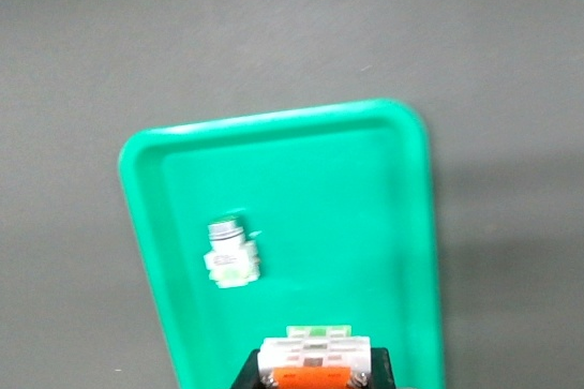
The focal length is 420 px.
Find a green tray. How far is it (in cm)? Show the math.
Pixel: (327, 184)
Edge pixels: (147, 269), (435, 249)
Size in the image = √((435 - 147)² + (269 - 249)²) = 289 px
True size ≈ 26.4 cm
Depth = focal length · true size / size in the image = 420 · 26.4 / 289 = 38.4 cm
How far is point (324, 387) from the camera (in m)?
0.13
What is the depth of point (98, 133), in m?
0.38
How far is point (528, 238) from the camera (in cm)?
37.4
